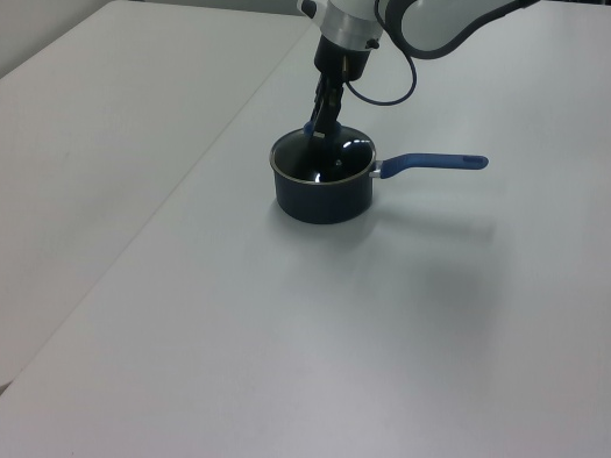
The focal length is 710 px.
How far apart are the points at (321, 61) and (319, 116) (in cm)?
7.8
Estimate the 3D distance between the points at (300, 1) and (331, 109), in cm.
16.0
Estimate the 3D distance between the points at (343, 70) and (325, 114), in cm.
6.7
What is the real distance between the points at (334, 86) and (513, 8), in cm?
27.8
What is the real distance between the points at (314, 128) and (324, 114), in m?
0.030
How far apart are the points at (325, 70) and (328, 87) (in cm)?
2.6
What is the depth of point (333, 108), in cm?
99.3
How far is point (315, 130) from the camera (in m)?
1.023
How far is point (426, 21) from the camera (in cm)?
82.7
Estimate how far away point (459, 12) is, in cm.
82.2
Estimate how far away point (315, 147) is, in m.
1.063
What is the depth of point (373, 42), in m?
0.963
